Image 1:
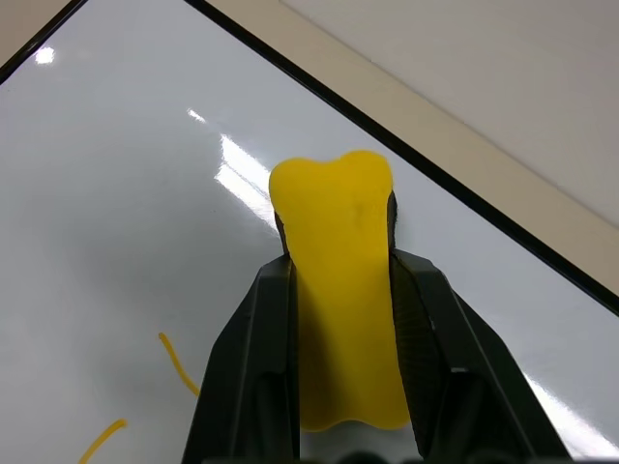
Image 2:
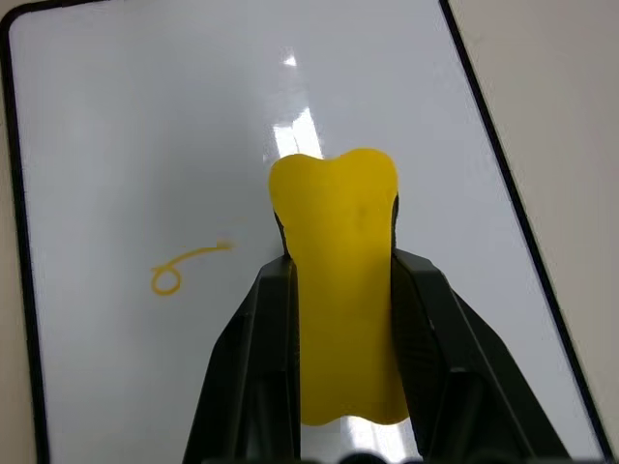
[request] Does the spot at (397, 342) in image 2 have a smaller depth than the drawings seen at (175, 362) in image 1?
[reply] Yes.
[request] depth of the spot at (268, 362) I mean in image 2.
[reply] 2.5 inches.
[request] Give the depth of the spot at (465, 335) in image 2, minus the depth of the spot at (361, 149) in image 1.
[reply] -2.2 inches.
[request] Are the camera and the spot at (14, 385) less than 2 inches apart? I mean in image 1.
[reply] No.
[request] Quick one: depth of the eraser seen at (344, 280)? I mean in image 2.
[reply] 3.6 inches.
